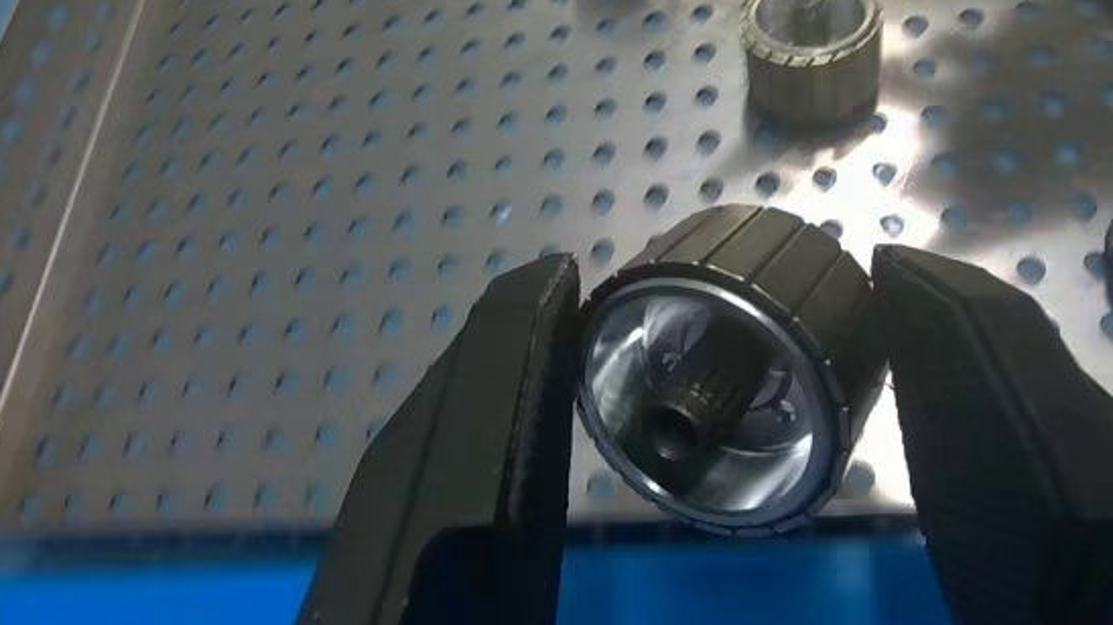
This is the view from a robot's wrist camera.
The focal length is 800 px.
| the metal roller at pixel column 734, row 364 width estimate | 33 mm |
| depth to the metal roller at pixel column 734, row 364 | 91 mm |
